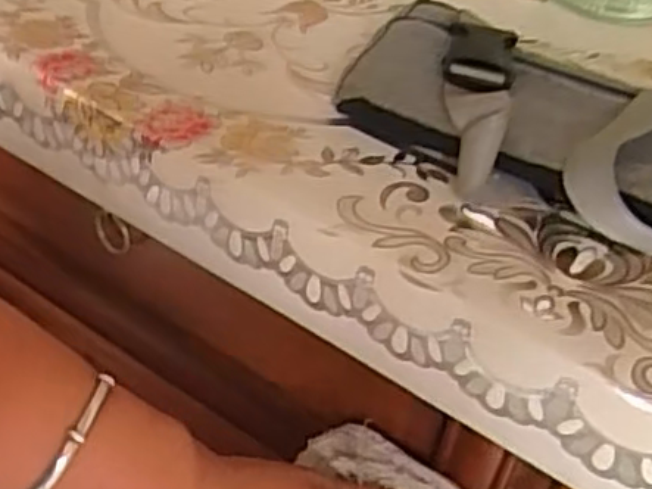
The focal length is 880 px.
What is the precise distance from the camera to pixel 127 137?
397mm

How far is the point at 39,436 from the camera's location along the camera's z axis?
1.096 ft

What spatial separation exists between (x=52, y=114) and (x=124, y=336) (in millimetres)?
153

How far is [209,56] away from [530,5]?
215 mm

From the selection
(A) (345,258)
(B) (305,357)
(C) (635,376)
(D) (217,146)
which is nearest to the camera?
(C) (635,376)

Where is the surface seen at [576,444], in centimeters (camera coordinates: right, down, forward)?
(8.9, 7.2, 32.4)

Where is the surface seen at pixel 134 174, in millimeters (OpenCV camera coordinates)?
(-88, -32, 403)

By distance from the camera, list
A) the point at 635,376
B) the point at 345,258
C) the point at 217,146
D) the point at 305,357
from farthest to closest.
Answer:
the point at 305,357
the point at 217,146
the point at 345,258
the point at 635,376

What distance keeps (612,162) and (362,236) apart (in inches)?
4.07

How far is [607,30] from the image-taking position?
539mm

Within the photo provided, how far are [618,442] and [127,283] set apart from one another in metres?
0.29

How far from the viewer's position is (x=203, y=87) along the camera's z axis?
0.42 m

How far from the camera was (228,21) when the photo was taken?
0.48 m

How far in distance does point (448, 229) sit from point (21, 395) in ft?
0.59

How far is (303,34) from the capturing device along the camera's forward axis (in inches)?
19.04

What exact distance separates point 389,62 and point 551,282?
138mm

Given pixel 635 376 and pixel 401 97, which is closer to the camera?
pixel 635 376

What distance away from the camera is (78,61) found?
42.5 cm

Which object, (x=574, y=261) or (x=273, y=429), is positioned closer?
(x=574, y=261)

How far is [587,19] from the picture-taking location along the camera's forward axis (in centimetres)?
54.4

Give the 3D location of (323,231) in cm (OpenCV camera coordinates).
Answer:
(-0.2, -0.5, 35.3)

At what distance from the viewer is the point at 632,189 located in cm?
35.8
